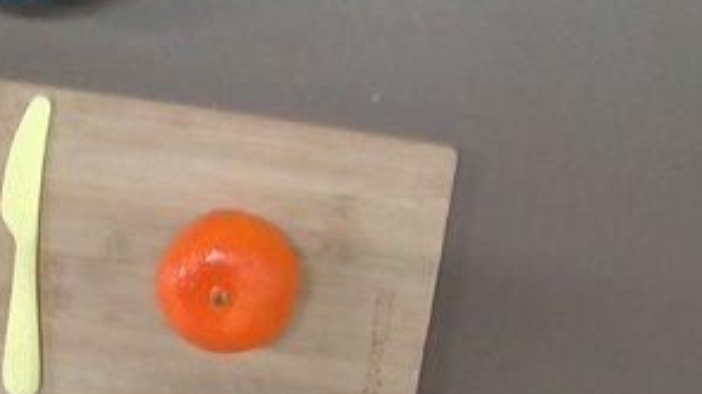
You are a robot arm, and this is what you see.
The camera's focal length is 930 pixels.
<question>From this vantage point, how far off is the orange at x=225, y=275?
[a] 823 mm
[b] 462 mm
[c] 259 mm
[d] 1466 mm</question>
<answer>b</answer>
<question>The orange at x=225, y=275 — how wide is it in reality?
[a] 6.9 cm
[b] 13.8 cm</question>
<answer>a</answer>
